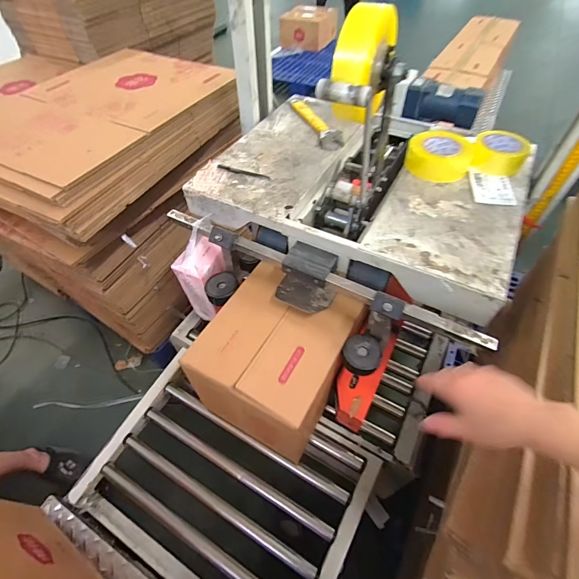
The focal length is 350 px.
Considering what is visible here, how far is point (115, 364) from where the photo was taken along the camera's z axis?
56.83 inches

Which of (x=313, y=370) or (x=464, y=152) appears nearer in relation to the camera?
(x=313, y=370)

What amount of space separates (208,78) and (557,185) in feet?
3.115

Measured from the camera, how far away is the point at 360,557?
3.348 feet

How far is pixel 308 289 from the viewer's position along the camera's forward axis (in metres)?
0.749

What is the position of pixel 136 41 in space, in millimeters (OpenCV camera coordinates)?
(-590, -962, 1314)

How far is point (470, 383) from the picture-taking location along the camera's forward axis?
0.385m

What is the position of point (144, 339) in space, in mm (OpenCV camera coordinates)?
(-524, 178, 1265)

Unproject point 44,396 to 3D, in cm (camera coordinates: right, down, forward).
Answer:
(-98.6, 42.7, 141.5)

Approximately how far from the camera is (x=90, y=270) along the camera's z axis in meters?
0.904

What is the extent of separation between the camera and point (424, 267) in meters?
0.610

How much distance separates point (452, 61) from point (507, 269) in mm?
1476

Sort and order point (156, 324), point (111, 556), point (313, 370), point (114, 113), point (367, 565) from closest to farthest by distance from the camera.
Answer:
point (313, 370)
point (111, 556)
point (114, 113)
point (367, 565)
point (156, 324)

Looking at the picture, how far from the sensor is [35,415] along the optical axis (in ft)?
4.443

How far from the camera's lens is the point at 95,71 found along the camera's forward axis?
1.087m

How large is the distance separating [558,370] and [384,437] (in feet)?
1.508

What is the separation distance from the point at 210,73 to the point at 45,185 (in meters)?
0.638

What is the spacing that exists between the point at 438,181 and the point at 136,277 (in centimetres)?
89.9

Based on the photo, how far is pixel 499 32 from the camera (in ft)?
5.544

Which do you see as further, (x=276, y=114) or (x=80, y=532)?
(x=276, y=114)

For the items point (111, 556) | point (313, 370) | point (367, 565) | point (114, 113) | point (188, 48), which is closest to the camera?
point (313, 370)

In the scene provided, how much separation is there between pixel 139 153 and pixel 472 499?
0.916m

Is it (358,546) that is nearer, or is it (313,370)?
(313,370)
